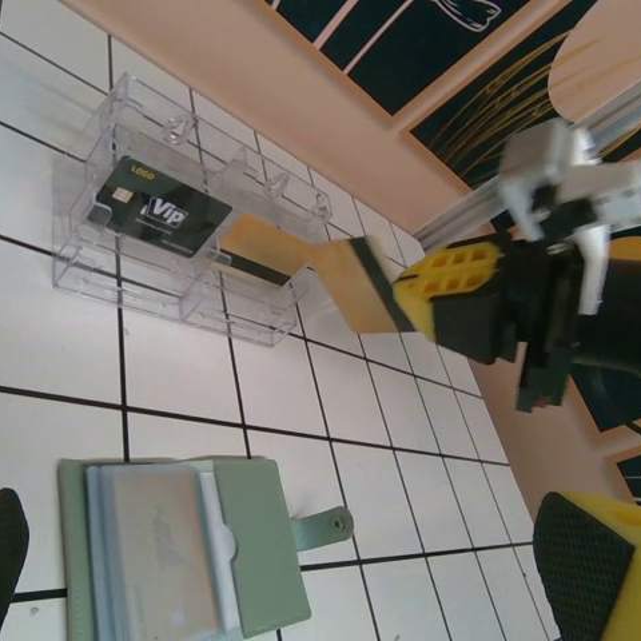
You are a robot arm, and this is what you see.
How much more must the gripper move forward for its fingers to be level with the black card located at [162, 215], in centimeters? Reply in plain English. 28.6 cm ahead.
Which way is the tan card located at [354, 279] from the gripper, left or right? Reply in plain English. Should be right.
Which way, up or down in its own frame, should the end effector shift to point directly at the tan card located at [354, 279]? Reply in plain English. It's down.
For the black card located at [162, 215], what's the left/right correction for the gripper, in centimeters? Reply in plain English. 7.8 cm left, approximately.
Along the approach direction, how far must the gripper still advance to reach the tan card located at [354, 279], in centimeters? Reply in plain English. 24.8 cm ahead.
